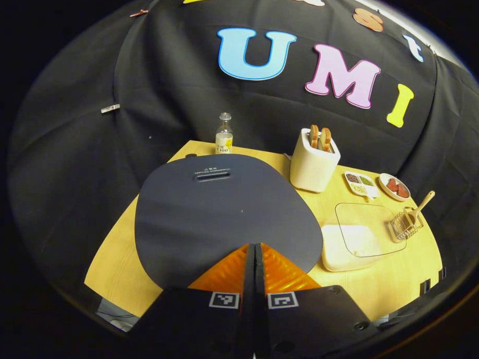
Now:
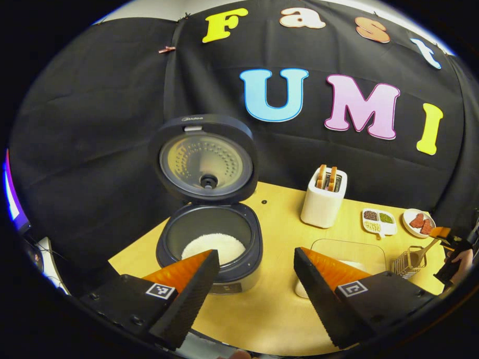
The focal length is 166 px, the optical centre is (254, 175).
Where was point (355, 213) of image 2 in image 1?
[338, 175]
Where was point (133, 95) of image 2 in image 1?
[88, 55]
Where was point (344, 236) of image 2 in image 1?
[339, 199]
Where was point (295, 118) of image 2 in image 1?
[274, 78]
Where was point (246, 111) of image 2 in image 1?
[218, 68]
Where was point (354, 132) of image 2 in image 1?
[333, 98]
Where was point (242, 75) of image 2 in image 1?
[221, 32]
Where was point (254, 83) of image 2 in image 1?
[234, 40]
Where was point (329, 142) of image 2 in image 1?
[306, 104]
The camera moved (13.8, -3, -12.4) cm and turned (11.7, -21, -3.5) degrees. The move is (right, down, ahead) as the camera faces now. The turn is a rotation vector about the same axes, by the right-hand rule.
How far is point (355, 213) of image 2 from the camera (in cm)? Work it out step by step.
Match in image 1: (338, 175)
Lens distortion: too large to triangulate
Depth by eye ≈ 60.1 cm
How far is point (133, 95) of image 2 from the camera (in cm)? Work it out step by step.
Match in image 1: (88, 55)
Lens distortion: too large to triangulate
Depth by eye ≈ 62.9 cm
